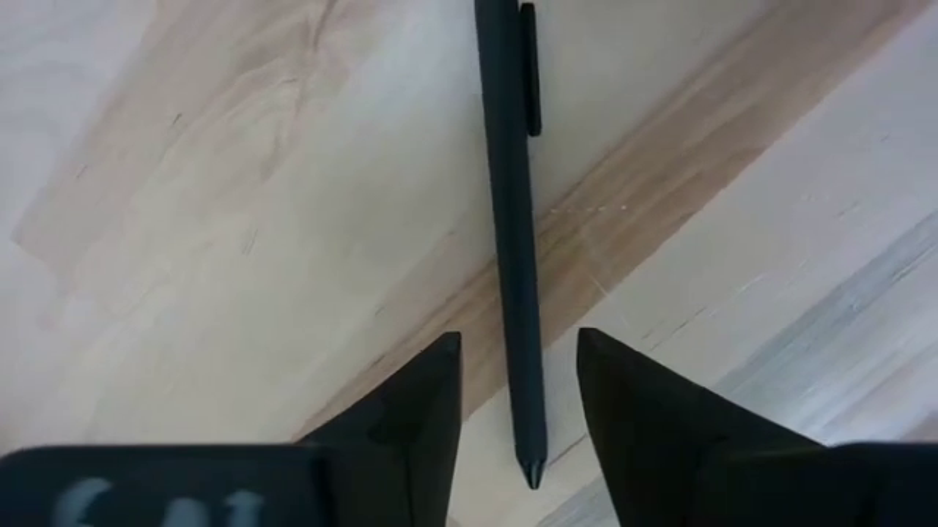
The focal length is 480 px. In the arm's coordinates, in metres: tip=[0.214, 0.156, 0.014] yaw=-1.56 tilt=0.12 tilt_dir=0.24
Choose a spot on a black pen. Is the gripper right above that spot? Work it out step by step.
Black pen: pixel (506, 31)
Going straight down, the gripper lands at: (513, 320)
Error right in the picture ≈ -0.002 m
Error up in the picture ≈ 0.073 m
Picture right, in the arm's axes = (cos(yaw), sin(yaw)) = (cos(-1.56), sin(-1.56)) = (0.011, -1.000)
Picture up, in the arm's axes = (-sin(yaw), cos(yaw)) = (1.000, 0.011)
Move = error right * picture right + error up * picture up = -0.002 * (0.011, -1.000) + 0.073 * (1.000, 0.011) = (0.073, 0.003) m
New position = tip + move = (0.214, 0.156) + (0.073, 0.003) = (0.287, 0.159) m
Distance to move = sqrt(0.073^2 + 0.003^2) = 0.073 m
Lined up (within 0.02 m)? 0.073 >= 0.02, so no
